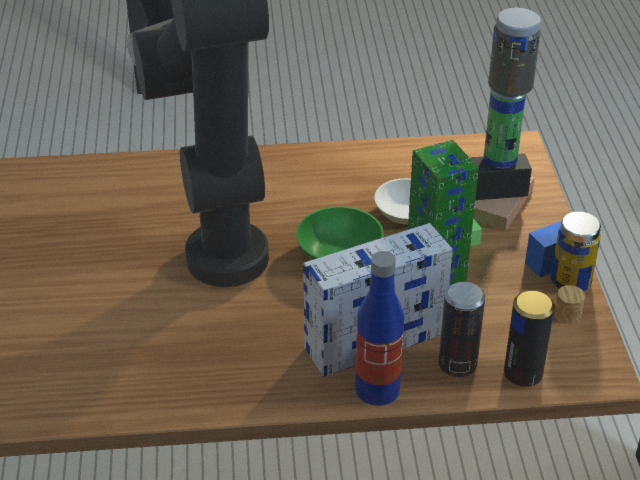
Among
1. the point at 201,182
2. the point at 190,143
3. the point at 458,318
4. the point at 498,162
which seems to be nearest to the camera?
the point at 458,318

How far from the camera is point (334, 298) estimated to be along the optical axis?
5.025ft

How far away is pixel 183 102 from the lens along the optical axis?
3795mm

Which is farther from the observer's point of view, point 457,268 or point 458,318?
point 457,268

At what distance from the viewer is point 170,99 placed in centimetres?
380.9

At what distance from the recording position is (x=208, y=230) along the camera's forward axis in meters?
1.73

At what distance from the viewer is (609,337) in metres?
1.68

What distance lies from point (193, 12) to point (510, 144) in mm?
606

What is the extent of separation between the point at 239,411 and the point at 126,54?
2.65 meters

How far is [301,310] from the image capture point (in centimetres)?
171.7

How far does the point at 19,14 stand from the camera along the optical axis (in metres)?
4.23

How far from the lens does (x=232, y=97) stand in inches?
60.57

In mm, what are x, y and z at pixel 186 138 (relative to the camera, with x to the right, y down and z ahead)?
(-409, -311, 3642)

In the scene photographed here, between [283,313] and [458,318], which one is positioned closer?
[458,318]

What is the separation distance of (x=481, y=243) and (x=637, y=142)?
6.412ft

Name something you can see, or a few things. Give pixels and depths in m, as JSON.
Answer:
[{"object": "box", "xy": [503, 179], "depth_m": 1.850}, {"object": "jar", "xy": [514, 52], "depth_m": 1.699}]

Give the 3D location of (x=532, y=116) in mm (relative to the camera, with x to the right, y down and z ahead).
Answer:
(668, -388, 3733)

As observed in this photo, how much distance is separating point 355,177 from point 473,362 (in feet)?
1.56
